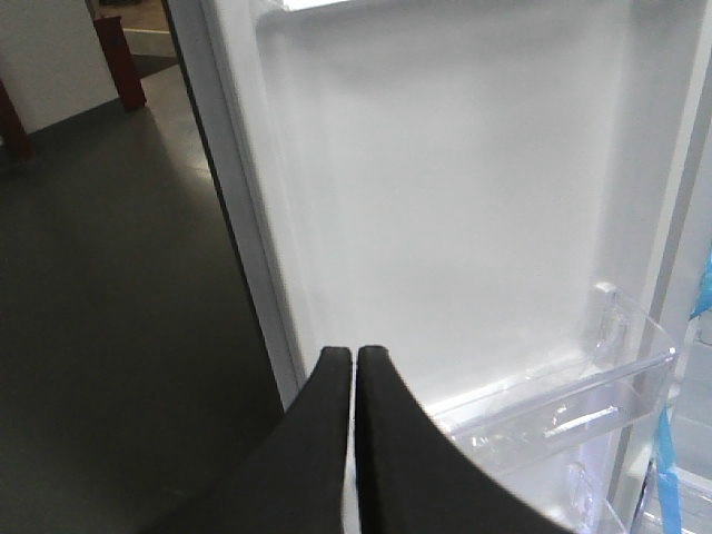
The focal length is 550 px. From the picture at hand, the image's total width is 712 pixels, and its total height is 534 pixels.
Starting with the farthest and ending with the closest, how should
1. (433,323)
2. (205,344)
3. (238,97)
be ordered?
(205,344), (433,323), (238,97)

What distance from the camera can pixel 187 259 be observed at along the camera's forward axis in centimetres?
198.4

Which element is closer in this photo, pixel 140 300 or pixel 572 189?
pixel 572 189

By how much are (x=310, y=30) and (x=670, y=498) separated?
29.06 inches

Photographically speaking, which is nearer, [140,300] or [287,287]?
[287,287]

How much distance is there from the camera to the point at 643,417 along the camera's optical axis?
58.8cm

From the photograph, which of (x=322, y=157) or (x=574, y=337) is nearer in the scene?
(x=322, y=157)

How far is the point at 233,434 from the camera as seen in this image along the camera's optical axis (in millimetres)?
1317

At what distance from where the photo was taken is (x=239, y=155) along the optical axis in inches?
16.38

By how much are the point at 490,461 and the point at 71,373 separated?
1362 millimetres

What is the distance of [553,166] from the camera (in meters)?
0.46

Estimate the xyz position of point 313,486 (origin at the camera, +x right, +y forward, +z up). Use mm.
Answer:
(-5, 66, -28)

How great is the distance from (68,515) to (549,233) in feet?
3.98

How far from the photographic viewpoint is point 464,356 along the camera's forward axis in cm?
51.6

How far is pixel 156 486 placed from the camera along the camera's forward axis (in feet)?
4.02

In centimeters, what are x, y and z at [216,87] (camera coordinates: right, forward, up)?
(-9.8, 39.0, 11.4)

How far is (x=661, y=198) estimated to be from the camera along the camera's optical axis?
1.538 feet

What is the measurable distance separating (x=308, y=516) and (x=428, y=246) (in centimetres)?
41.4

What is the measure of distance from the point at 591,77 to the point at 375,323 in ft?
0.83

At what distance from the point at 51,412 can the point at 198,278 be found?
1.941ft

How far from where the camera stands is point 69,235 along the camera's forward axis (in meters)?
2.26

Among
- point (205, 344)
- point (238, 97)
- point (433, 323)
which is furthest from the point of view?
point (205, 344)

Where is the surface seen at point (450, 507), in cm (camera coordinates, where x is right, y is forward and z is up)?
(1.0, 6.2, -2.9)
